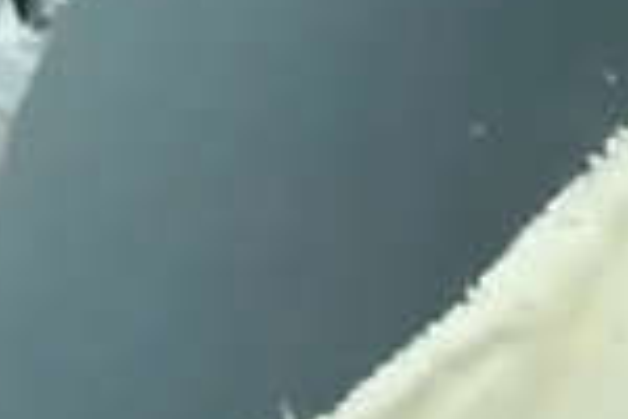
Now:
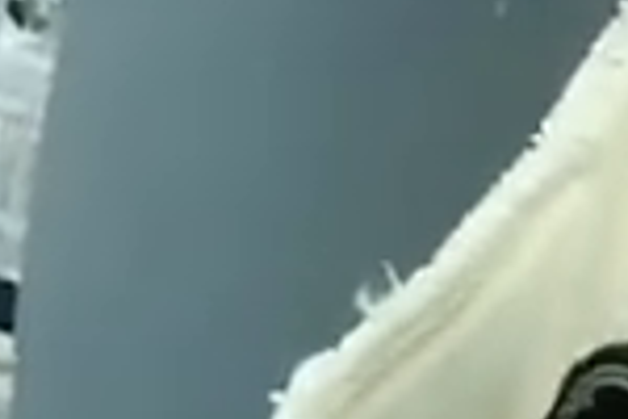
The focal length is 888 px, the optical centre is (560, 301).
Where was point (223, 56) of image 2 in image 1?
[196, 111]
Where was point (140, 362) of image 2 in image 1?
[50, 400]
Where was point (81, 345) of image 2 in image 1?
out of view
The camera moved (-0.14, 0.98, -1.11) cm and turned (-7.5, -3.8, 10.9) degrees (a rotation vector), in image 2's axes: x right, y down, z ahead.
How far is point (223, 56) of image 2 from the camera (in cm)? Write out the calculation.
In image 1: (196, 111)
Lens distortion: too large to triangulate
Depth by eye: about 34.6 cm
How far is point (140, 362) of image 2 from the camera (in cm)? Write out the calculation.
In image 1: (50, 400)
Lens distortion: too large to triangulate
Depth by eye: about 36.7 cm
